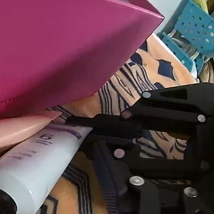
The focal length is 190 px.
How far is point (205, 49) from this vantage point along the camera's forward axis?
0.739 meters

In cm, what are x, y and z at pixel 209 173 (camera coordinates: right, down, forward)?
(6.9, 4.2, 10.5)

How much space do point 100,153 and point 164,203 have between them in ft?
0.174

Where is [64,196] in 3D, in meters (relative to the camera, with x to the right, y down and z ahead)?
(-0.027, 0.065, 0.122)

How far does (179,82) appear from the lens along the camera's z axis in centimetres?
35.8

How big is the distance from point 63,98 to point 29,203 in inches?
3.96

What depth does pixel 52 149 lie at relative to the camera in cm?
9.8

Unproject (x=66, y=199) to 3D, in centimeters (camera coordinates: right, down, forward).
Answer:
(-2.6, 6.6, 12.1)

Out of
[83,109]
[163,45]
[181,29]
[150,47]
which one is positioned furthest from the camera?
[181,29]

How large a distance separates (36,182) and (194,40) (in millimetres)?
883

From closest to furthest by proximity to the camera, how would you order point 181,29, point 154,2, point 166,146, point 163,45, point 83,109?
point 83,109 < point 166,146 < point 163,45 < point 154,2 < point 181,29

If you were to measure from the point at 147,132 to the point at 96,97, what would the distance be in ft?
0.232

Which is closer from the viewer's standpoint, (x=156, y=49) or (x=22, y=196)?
(x=22, y=196)

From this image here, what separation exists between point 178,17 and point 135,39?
829 mm

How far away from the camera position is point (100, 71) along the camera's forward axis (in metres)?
0.147

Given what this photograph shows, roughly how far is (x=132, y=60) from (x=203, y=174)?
20.8 cm

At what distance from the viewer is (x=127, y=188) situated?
86mm

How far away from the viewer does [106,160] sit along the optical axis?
109mm

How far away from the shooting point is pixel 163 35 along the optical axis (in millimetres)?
838

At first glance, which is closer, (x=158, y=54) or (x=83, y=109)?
(x=83, y=109)

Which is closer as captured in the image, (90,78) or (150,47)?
(90,78)

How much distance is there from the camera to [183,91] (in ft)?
0.517

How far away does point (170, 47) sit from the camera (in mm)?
831
